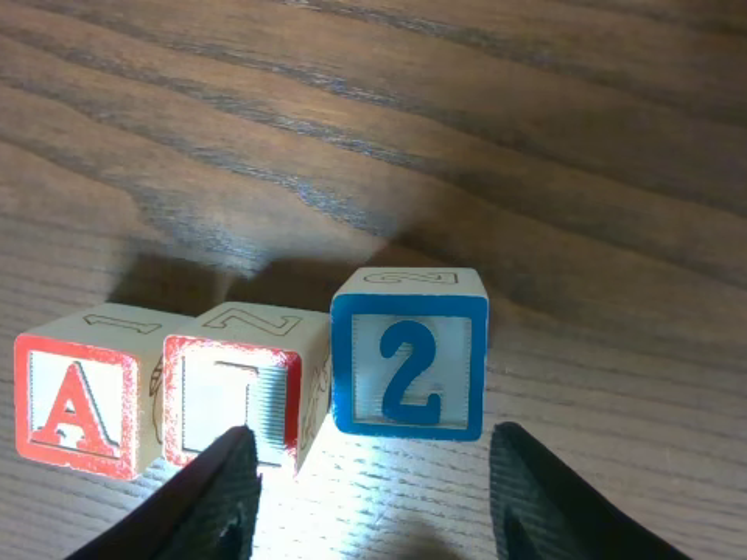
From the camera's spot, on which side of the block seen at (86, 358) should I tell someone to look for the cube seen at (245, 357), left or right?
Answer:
Right
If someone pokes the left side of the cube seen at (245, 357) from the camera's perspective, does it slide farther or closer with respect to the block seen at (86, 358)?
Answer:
Farther
